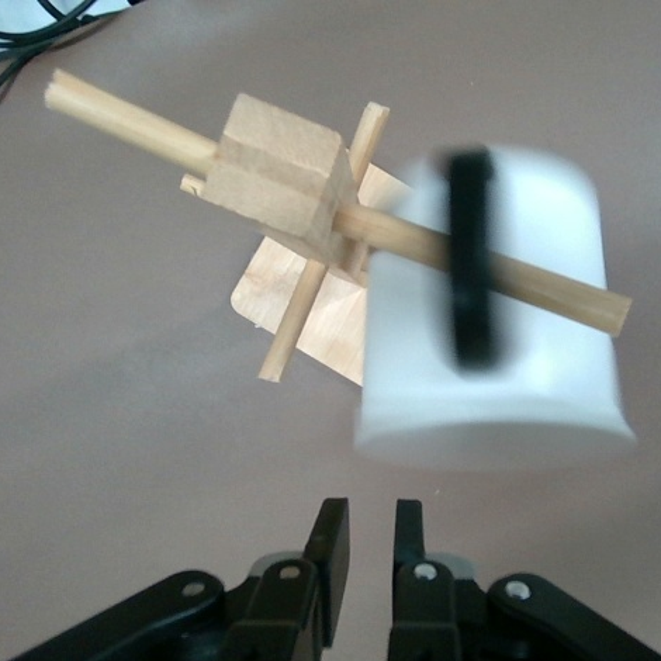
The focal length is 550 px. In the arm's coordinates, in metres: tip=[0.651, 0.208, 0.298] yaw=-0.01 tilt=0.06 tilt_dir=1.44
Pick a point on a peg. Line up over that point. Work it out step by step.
Peg: at (556, 290)
Going straight down, the gripper lands at: (390, 408)
Gap right in the image ≈ 0.049 m
Gap up in the image ≈ 0.074 m
Image right, in the arm's axes = (cos(yaw), sin(yaw)) = (cos(-0.01), sin(-0.01)) = (1.000, -0.010)
Image up, in the arm's axes = (-sin(yaw), cos(yaw)) = (0.010, 1.000)
Move = gap right × image right + gap up × image up = 0.049 × (1.000, -0.010) + 0.074 × (0.010, 1.000) = (0.050, 0.074) m
Target = tip + move = (0.651, 0.208) + (0.050, 0.074) = (0.701, 0.282) m
Length of the move = √(0.050² + 0.074²) = 0.089 m
Lined up before moving (within 0.02 m)? 0.089 ≥ 0.02, so no
